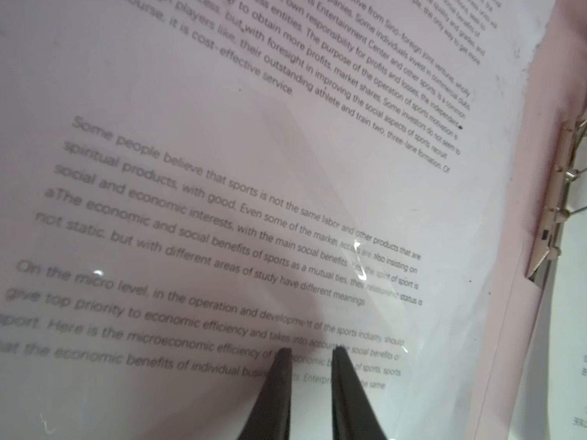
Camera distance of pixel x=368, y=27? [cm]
Roughly 11.0 centimeters.
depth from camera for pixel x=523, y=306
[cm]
Somewhere near 14.9 centimeters.
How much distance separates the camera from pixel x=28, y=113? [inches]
About 3.1 inches.
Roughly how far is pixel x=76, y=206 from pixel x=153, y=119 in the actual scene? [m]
Around 0.034 meters.
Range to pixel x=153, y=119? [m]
0.087 meters or so.
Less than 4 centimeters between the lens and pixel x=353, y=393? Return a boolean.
False
